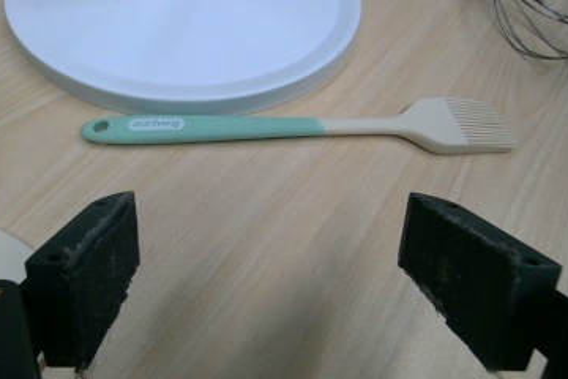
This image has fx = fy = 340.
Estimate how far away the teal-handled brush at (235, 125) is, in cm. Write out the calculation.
Real span ~ 20.1 cm
Opposite edges: (84, 125), (502, 125)
Span in the image = 502 - 84 = 418 px
Distance = focal length * real span / span in the image = 340 * 20.1 / 418 = 16.3 cm
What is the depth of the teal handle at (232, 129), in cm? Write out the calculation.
Real span ~ 10.9 cm
Opposite edges: (82, 129), (324, 129)
Span in the image = 324 - 82 = 242 px
Distance = focal length * real span / span in the image = 340 * 10.9 / 242 = 15.3 cm
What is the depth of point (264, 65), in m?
0.17
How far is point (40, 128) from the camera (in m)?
0.16
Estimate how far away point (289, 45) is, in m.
0.18
